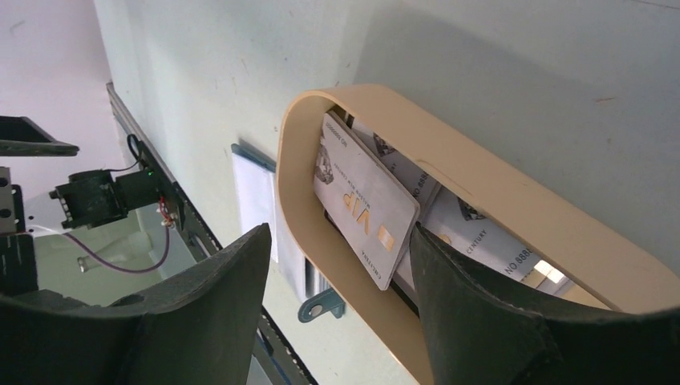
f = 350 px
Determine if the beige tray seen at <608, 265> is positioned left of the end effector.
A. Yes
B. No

B.

